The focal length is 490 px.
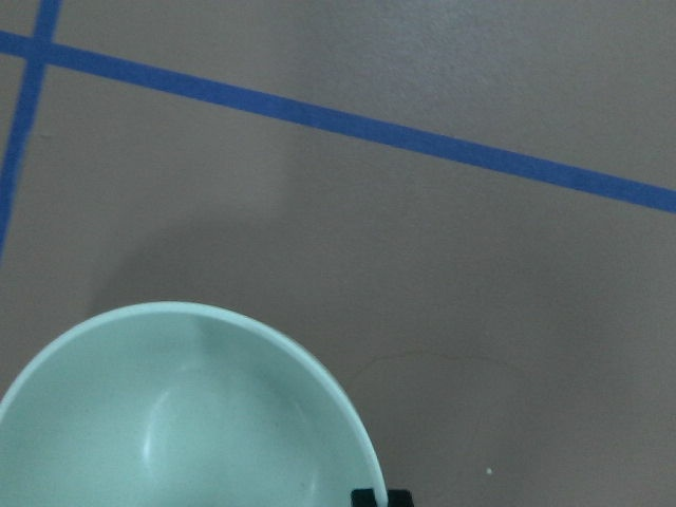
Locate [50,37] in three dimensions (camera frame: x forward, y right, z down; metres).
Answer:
(0.228, -0.135, -0.101)

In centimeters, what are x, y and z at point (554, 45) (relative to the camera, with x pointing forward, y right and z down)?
(22.4, 9.9, -9.5)

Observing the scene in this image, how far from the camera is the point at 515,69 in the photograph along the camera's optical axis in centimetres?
22.4

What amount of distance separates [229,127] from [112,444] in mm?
144

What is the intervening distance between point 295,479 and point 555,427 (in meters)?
0.118

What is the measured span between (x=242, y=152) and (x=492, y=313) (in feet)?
0.447

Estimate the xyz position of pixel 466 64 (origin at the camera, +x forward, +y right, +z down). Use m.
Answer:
(0.224, 0.059, -0.086)

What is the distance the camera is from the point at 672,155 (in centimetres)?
22.2

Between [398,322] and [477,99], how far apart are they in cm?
10.9

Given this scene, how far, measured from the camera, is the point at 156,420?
0.203 meters

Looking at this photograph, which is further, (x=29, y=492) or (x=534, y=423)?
(x=534, y=423)

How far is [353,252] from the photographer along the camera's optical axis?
0.733 ft

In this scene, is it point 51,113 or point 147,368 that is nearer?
point 147,368

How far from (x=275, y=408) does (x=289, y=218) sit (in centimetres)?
8.4

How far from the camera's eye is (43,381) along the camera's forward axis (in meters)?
0.172

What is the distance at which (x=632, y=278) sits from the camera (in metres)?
0.221

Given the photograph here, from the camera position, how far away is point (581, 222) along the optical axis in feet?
0.729

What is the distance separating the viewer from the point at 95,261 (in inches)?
8.88

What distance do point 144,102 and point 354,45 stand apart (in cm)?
10.1

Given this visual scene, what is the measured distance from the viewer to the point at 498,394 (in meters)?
0.221

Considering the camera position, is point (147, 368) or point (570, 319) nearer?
point (147, 368)
